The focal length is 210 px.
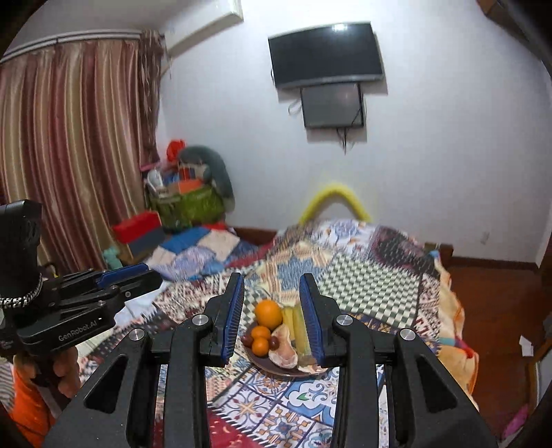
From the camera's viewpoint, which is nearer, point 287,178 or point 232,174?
point 287,178

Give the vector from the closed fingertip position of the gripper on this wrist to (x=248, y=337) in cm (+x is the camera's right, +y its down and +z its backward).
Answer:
(-4.1, 16.4, -22.6)

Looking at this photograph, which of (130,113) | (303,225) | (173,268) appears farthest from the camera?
(130,113)

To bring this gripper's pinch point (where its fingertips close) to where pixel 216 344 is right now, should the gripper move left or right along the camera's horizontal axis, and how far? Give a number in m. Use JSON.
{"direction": "left", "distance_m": 0.021}

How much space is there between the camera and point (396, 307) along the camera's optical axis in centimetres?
38.5

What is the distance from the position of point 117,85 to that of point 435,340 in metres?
2.48

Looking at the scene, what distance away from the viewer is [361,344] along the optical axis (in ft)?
0.20

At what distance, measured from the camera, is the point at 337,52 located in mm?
932

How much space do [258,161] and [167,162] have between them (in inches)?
36.81

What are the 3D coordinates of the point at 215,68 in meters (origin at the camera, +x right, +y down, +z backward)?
(-0.456, -1.354, -1.392)

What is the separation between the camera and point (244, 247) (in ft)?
3.61

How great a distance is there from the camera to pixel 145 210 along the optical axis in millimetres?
1696

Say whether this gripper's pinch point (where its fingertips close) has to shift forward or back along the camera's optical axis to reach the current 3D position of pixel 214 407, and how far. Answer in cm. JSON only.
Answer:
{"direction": "forward", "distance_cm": 10.7}

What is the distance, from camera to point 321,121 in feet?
3.95

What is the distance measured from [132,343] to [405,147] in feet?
4.85

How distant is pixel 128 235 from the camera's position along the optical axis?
0.99 meters

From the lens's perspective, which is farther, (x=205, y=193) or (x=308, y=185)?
(x=205, y=193)

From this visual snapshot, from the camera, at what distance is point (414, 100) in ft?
3.00

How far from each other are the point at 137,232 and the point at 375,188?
4.952 ft

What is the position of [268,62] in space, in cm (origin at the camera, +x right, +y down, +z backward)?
(-0.6, -121.0, -120.9)

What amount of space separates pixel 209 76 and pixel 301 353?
78.06 inches

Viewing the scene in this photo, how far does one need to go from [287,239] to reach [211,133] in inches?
54.65

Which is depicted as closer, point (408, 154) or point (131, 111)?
point (408, 154)

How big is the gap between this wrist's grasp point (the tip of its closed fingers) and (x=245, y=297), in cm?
37.0

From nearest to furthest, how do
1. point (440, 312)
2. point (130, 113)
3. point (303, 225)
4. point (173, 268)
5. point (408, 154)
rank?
point (440, 312) < point (303, 225) < point (173, 268) < point (408, 154) < point (130, 113)

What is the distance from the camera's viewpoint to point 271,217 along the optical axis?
5.857 ft

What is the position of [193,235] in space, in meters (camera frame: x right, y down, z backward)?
(-0.435, 0.038, -1.161)
